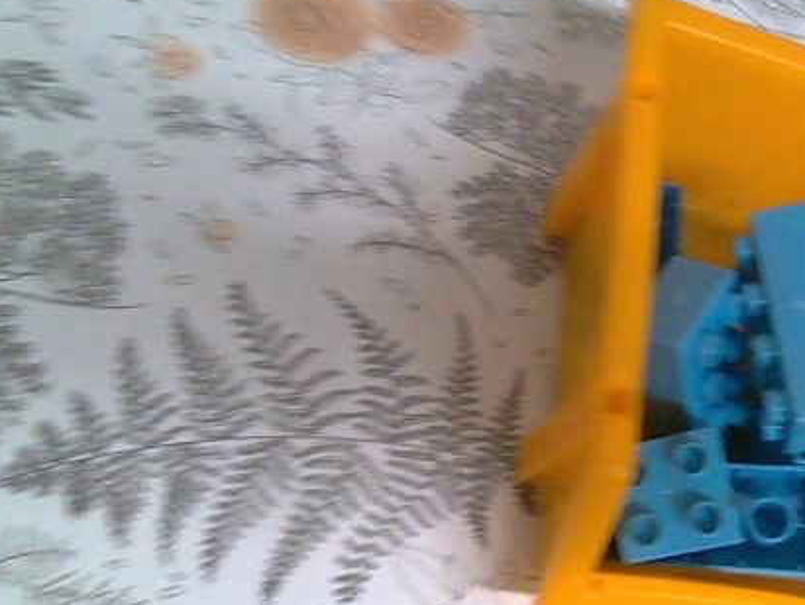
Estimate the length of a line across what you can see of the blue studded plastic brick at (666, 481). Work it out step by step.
Physical size ≈ 3.0 cm
Edge pixels: (657, 440), (682, 552)
Apparent size = √((682 − 657)² + (552 − 440)²) = 115 px
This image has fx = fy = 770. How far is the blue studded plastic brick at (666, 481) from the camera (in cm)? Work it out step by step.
Depth = focal length × physical size / apparent size = 770 × 3.0 / 115 = 20.1 cm
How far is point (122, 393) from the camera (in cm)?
22.5
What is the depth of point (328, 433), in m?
0.237
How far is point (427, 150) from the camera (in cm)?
27.4
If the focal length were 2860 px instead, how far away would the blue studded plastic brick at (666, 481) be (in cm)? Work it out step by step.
Depth = focal length × physical size / apparent size = 2860 × 3.0 / 115 = 74.6 cm
